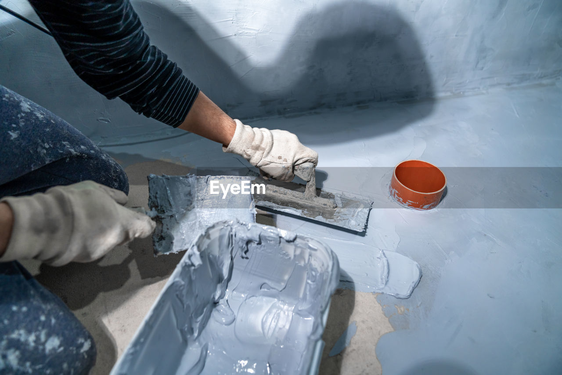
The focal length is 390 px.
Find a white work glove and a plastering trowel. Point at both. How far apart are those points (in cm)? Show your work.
White work glove: pixel (271, 150), depth ~ 69.8 cm
Plastering trowel: pixel (313, 201), depth ~ 75.8 cm
Offset across the image ~ 12.4 cm
Depth offset = 75.8 - 69.8 = 6.0 cm
Straight-line distance = sqrt(offset across the image**2 + depth offset**2) = sqrt(12.4**2 + 6.0**2) = 13.8 cm
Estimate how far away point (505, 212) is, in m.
0.806
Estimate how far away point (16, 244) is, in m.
0.452
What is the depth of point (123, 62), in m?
0.554
